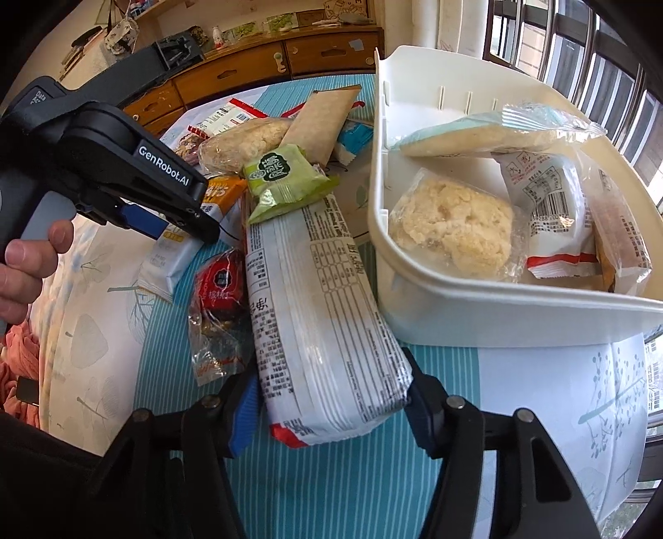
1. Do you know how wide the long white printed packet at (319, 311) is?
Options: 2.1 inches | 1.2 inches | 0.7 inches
2.1 inches
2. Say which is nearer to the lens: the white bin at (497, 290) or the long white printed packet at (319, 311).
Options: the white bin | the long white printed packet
the white bin
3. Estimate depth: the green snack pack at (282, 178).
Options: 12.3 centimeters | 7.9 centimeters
12.3 centimeters
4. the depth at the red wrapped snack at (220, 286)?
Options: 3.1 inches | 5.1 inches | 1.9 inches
5.1 inches
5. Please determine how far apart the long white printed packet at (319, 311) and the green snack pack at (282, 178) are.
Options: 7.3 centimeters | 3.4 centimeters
7.3 centimeters
